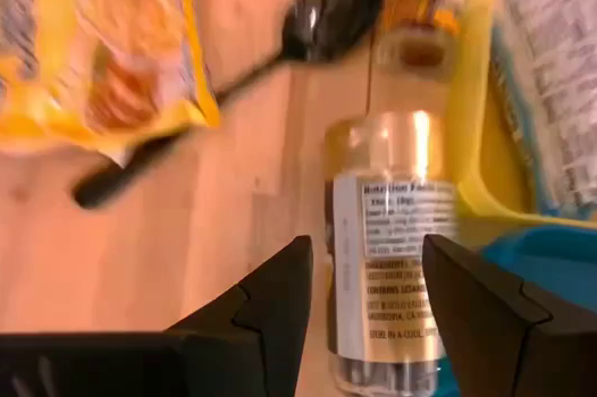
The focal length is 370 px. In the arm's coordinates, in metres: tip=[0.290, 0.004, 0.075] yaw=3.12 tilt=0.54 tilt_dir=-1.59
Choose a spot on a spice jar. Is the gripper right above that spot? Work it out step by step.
Spice jar: at (391, 258)
Where the gripper would land: (367, 256)
Offset right in the image ~ 0.009 m
Offset up in the image ~ -0.001 m
Image right, in the arm's axes = (cos(yaw), sin(yaw)) = (cos(3.12), sin(3.12)) = (-1.000, 0.022)
Image up, in the arm's axes = (-sin(yaw), cos(yaw)) = (-0.022, -1.000)
Move = offset right * image right + offset up * image up = 0.009 * (-1.000, 0.022) + (-0.001) * (-0.022, -1.000) = (-0.009, 0.001) m
Target = tip + move = (0.290, 0.004) + (-0.009, 0.001) = (0.281, 0.005) m
Length of the move = sqrt((-0.009)**2 + 0.001**2) = 0.009 m
Lined up (within 0.02 m)? 0.009 < 0.02, so yes
